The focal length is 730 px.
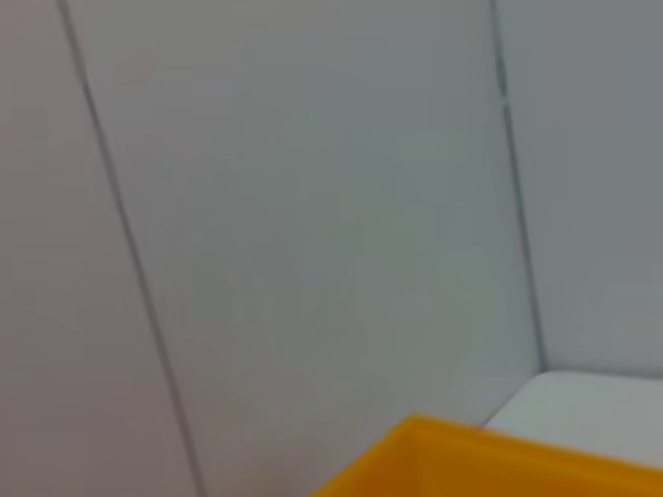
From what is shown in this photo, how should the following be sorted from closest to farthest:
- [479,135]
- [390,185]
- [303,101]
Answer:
1. [303,101]
2. [390,185]
3. [479,135]

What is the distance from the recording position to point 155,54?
1.306ft

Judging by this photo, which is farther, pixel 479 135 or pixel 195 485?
pixel 479 135

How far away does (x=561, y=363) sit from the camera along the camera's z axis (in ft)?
2.311

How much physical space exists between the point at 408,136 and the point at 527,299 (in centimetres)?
23.5

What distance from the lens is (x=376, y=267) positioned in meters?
0.544

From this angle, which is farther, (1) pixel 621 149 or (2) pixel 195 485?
(1) pixel 621 149

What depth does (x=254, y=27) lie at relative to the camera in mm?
451

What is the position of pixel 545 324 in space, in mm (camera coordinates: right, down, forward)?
(203, 73, 702)

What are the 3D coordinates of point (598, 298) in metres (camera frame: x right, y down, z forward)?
(0.238, 0.045, 0.665)

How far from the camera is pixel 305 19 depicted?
0.485 m

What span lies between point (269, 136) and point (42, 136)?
0.150 m

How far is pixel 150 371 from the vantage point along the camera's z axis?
39.6 cm

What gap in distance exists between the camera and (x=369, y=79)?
21.05 inches

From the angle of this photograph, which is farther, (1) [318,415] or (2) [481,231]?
(2) [481,231]

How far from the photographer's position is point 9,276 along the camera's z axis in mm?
339

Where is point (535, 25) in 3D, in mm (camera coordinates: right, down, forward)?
(168, -185, 620)

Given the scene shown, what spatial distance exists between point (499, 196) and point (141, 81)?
38.5cm

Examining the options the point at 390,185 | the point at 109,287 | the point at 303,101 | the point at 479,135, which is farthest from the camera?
the point at 479,135

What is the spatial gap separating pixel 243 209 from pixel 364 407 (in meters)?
0.183

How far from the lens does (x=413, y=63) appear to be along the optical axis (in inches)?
22.65

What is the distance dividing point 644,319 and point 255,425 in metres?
0.376

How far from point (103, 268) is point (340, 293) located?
186 millimetres
